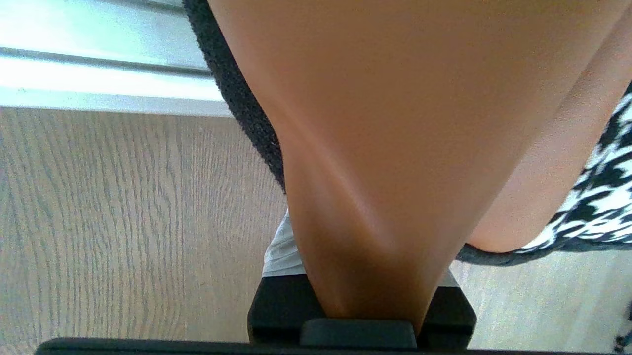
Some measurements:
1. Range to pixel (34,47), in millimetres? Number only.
256
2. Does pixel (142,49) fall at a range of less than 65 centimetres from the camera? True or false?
True.
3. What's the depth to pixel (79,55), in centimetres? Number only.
26.8
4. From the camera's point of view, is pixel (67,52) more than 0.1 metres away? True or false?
True.
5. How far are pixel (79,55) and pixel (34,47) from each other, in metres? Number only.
0.029
